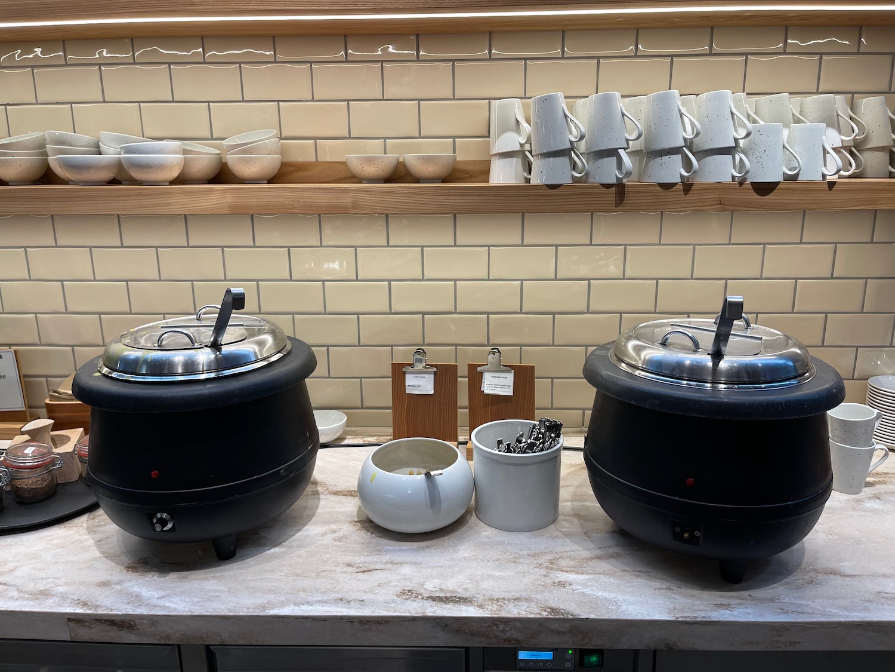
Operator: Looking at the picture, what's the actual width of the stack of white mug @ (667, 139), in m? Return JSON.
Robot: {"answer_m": 0.10}
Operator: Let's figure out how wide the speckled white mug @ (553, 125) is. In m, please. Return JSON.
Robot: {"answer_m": 0.10}
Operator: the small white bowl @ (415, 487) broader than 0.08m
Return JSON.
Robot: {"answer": true}
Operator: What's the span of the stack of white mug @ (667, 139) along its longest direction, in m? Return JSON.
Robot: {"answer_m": 0.16}
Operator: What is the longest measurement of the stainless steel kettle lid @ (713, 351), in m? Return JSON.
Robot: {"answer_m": 0.29}
